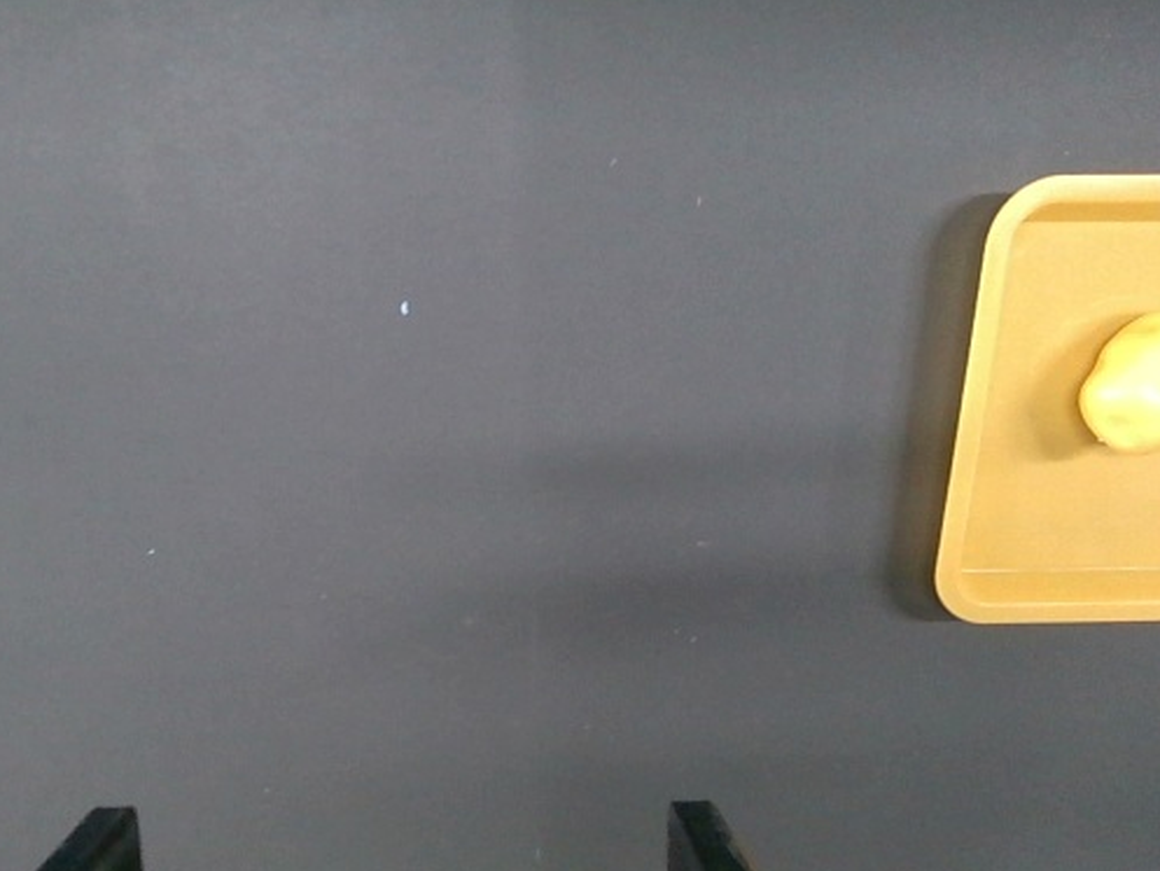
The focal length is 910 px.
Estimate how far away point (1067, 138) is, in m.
0.507
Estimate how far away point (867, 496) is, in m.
0.567
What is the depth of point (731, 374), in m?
0.543
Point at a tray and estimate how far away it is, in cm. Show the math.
Location: (1067, 528)
Edge pixels: (1070, 176), (1070, 619)
Size in pixels = 619 - 176 = 443 px
Real size: about 26.7 cm
Depth = focal length * real size / size in pixels = 910 * 26.7 / 443 = 54.8 cm
